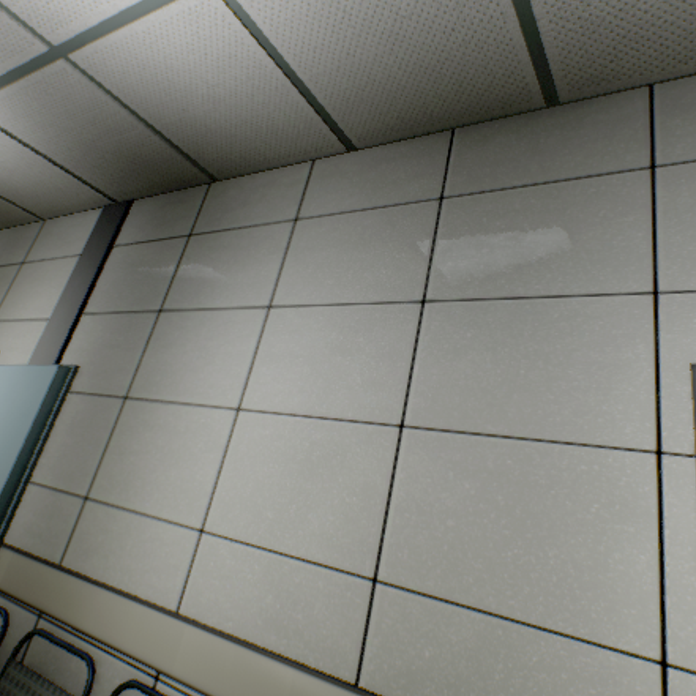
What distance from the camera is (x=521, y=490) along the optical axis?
5.02 ft

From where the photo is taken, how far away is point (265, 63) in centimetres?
207

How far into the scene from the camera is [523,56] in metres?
1.72

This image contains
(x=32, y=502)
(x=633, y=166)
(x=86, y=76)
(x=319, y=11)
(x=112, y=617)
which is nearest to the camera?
(x=633, y=166)

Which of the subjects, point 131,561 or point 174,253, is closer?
point 131,561

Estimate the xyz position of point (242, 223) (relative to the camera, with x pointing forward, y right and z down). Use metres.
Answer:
(2.80, -0.57, -0.70)

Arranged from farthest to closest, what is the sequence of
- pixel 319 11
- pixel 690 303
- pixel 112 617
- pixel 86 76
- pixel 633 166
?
pixel 86 76 > pixel 112 617 > pixel 319 11 > pixel 633 166 > pixel 690 303

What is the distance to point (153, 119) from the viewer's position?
8.60 ft

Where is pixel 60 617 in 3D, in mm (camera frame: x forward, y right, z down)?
(2369, -1172, 1096)

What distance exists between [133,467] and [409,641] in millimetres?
1550

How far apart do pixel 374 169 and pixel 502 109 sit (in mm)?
664

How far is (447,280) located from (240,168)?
62.0 inches

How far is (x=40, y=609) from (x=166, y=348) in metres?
1.22

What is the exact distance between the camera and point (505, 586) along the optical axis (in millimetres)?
1473

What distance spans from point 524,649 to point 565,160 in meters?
1.62

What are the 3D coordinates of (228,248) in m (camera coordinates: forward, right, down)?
(2.78, -0.64, -0.56)

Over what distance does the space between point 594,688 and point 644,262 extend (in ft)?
3.90

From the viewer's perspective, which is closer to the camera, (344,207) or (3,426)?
(344,207)

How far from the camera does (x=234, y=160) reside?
281cm

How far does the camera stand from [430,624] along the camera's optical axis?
1559 mm

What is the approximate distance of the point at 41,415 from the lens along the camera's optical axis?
275 cm

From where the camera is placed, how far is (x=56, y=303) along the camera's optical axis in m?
3.60

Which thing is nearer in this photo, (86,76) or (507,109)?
(507,109)
